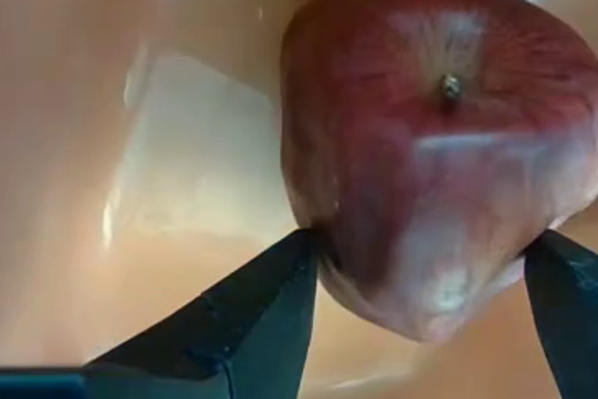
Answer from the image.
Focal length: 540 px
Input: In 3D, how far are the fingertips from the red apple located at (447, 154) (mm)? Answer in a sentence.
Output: The straight-line distance between the gripper tips and the red apple located at (447, 154) is 30 mm.
